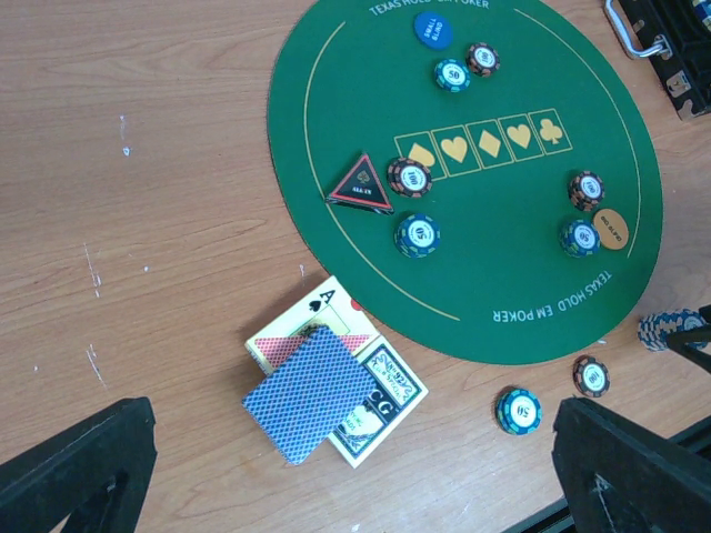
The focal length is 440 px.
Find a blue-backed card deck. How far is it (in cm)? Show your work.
Position in the image: (309, 394)
Endpoints: (267, 435), (351, 355)
Apparent size = √((351 - 267)² + (435 - 355)²) = 116 px
True size ≈ 8.5 cm
Distance from the camera = focal length · true size / apparent size = 440 · 8.5 / 116 = 32.2 cm
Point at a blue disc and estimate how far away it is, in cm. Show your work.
Position in the image: (433, 28)
Endpoints: (417, 18), (450, 43)
Apparent size = √((450 - 417)² + (43 - 18)²) = 41 px
True size ≈ 4.8 cm
Distance from the camera = focal length · true size / apparent size = 440 · 4.8 / 41 = 51.5 cm
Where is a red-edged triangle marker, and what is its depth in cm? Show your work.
Position in the image: (361, 191)
Endpoints: (345, 176), (389, 214)
Apparent size = √((389 - 345)² + (214 - 176)²) = 58 px
True size ≈ 5.5 cm
Distance from the camera = focal length · true size / apparent size = 440 · 5.5 / 58 = 41.7 cm
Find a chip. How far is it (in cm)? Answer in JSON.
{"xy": [591, 378], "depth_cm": 43.7}
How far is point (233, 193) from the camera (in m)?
0.391
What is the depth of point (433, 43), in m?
0.493
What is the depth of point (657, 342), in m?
0.461
